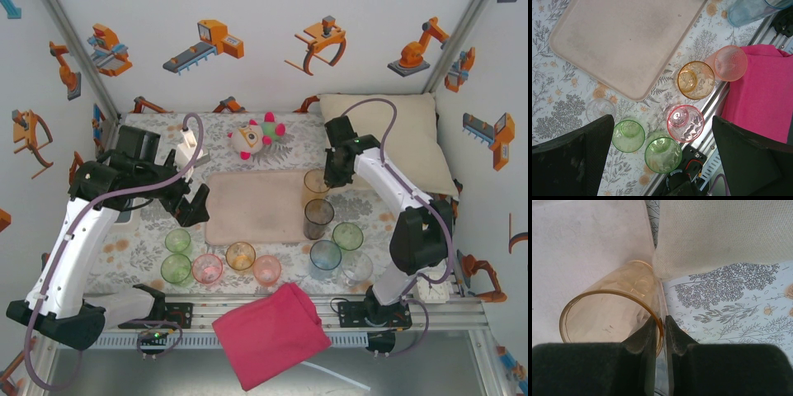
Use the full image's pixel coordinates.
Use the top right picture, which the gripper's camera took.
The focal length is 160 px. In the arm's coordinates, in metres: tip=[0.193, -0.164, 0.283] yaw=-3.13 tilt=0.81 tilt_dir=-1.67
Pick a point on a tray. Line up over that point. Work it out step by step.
Tray: pixel (626, 40)
Where the gripper would land: (651, 98)
Gap right in the picture ≈ -0.063 m
Gap up in the picture ≈ 0.146 m
Picture right, in the arm's axes = (cos(yaw), sin(yaw)) = (cos(-3.13), sin(-3.13)) = (-1.000, -0.012)
Picture up, in the arm's axes = (-sin(yaw), cos(yaw)) = (0.012, -1.000)
Move = gap right × picture right + gap up × picture up = -0.063 × (-1.000, -0.012) + 0.146 × (0.012, -1.000) = (0.065, -0.145) m
New position = tip + move = (0.193, -0.164) + (0.065, -0.145) = (0.258, -0.309) m
Length of the move = √(0.065² + (-0.145)²) = 0.159 m
Lined up already (within 0.02 m)? 0.159 ≥ 0.02, so no
